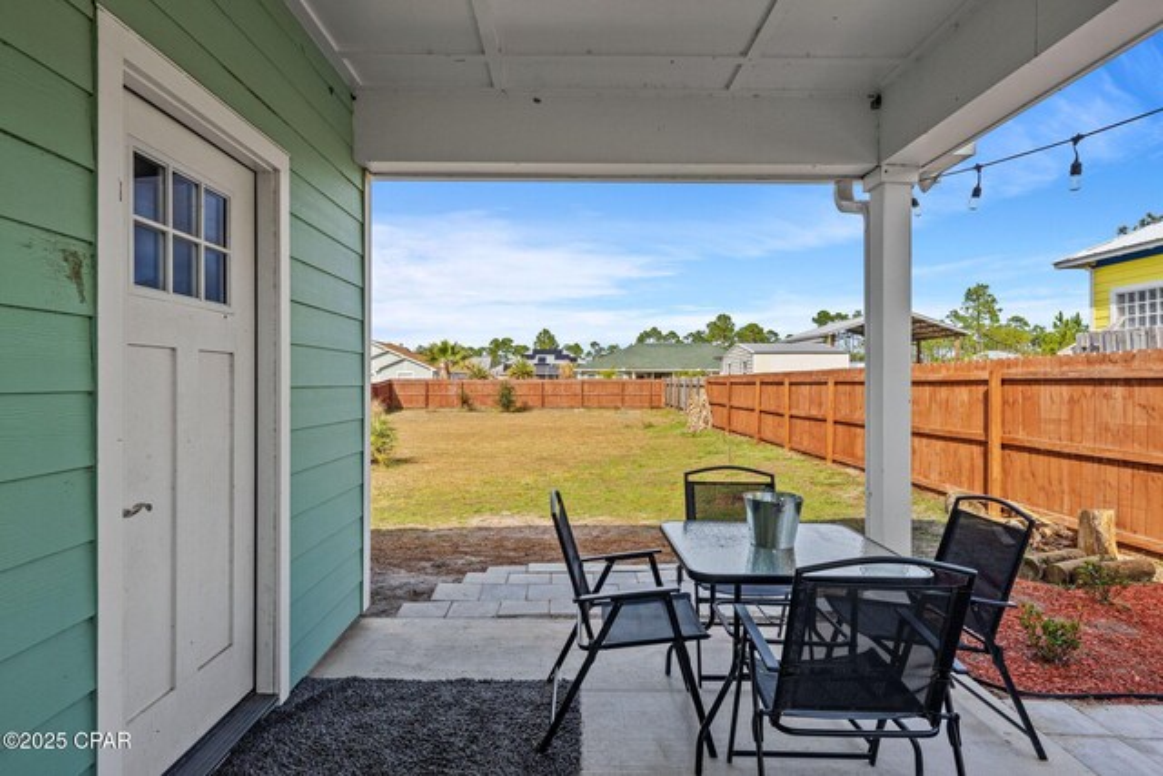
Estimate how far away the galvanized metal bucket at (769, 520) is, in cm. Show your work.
Opposite edges: (773, 491), (773, 550)
Actual size ≈ 21.4 cm
Apparent size = 550 - 491 = 59 px
Focal length ≈ 640 px
Depth = focal length * actual size / apparent size = 640 * 21.4 / 59 = 232.1 cm
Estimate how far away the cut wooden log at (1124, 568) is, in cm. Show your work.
Opposite edges: (1105, 569), (1158, 570)
Actual size ≈ 30.9 cm
Apparent size = sqrt((1158 - 1105)^2 + (570 - 569)^2) = 53 px
Depth = focal length * actual size / apparent size = 640 * 30.9 / 53 = 373.1 cm
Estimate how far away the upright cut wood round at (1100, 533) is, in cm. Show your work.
Opposite edges: (1098, 508), (1098, 557)
Actual size ≈ 30.4 cm
Apparent size = 557 - 508 = 49 px
Depth = focal length * actual size / apparent size = 640 * 30.4 / 49 = 397.1 cm
